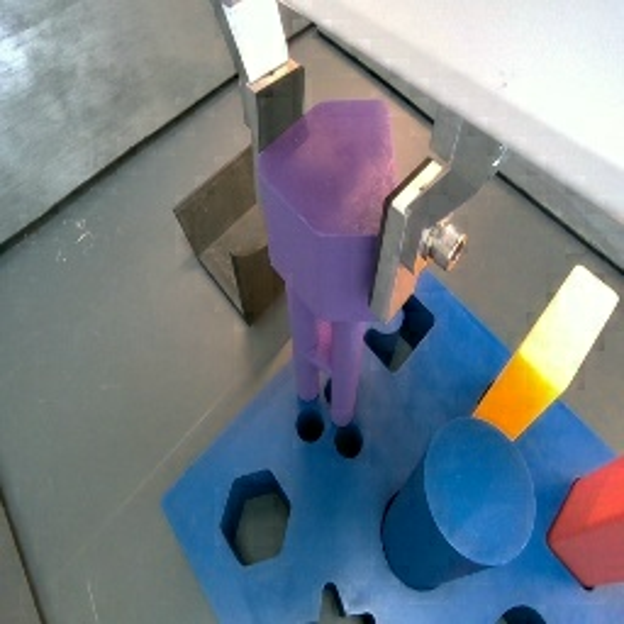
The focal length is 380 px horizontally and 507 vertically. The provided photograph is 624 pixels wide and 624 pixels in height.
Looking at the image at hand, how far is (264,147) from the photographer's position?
14.7 centimetres

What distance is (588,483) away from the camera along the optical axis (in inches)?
8.53

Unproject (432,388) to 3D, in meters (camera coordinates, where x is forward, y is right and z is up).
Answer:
(0.264, 0.088, -0.039)

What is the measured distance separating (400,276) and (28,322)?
362mm

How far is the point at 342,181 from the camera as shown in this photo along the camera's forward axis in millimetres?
146

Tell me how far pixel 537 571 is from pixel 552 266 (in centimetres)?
23.0

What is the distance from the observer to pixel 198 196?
1.194ft

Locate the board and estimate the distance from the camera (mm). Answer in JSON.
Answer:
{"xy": [225, 466], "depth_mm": 245}

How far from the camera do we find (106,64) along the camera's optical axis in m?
0.413

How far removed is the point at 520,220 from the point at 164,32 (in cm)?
42.5

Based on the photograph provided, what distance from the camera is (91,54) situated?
0.407 metres

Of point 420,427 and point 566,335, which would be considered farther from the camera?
point 420,427

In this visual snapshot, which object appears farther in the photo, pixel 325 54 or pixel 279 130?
pixel 325 54

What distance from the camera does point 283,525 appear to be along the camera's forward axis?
0.890 ft

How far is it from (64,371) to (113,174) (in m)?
0.184

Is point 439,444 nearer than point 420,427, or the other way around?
point 439,444

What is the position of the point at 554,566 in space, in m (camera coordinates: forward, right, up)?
(0.218, 0.144, -0.109)

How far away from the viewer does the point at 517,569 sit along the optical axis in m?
0.218
